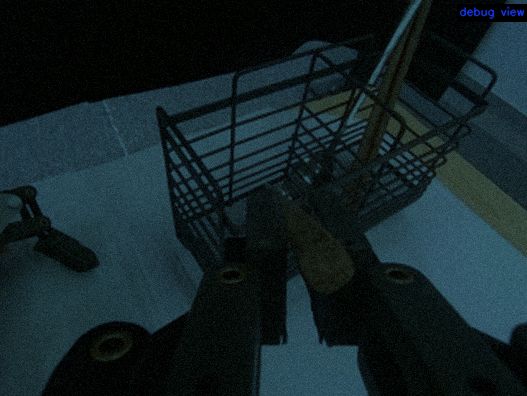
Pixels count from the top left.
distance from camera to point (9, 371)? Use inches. 8.8 inches
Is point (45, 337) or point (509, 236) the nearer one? Point (45, 337)
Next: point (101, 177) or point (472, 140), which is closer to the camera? Point (101, 177)
